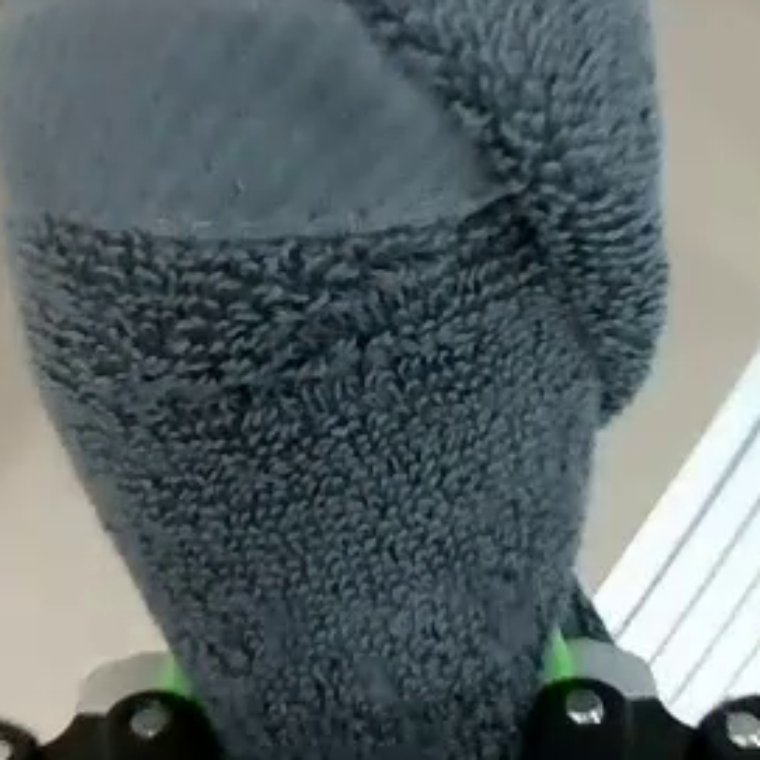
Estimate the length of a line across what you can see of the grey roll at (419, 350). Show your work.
Real size: about 5.9 cm
Edge pixels: (41, 390), (660, 326)
Apparent size = sqrt((660 - 41)^2 + (390 - 326)^2) = 622 px
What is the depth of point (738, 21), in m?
0.356
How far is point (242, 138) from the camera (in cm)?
7.9
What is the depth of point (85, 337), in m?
0.087
